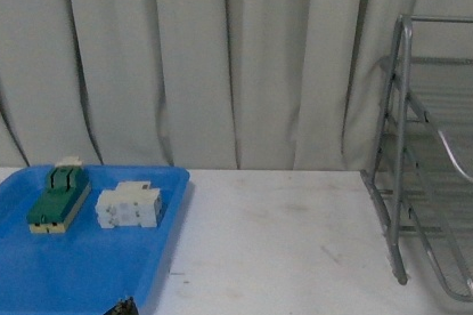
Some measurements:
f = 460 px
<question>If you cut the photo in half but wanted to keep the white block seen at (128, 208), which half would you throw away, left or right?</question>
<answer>Right.</answer>
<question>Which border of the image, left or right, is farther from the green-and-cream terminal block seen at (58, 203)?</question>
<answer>Right.</answer>
